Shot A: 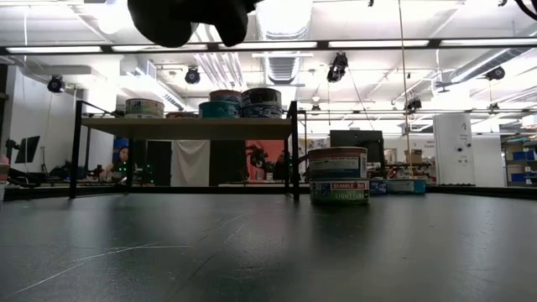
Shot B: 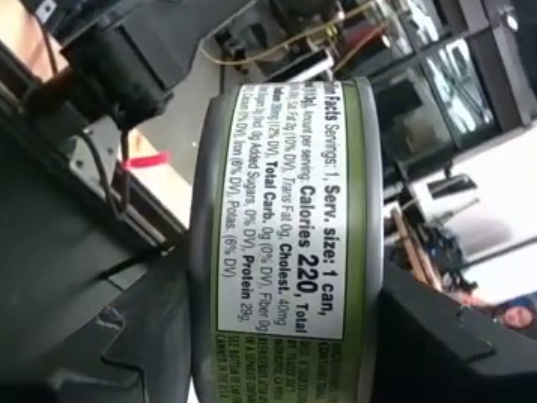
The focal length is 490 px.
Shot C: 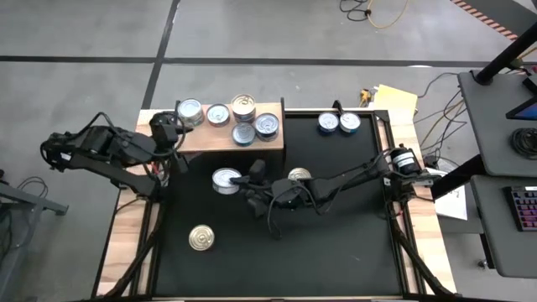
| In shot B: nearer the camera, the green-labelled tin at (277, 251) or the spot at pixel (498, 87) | the green-labelled tin at (277, 251) |
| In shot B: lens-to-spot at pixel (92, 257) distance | 44.1 cm |
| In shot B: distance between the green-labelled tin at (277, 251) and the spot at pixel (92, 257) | 39.3 cm |
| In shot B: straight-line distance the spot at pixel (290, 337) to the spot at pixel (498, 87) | 488.6 cm |
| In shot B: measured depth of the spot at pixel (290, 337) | 8.8 cm |
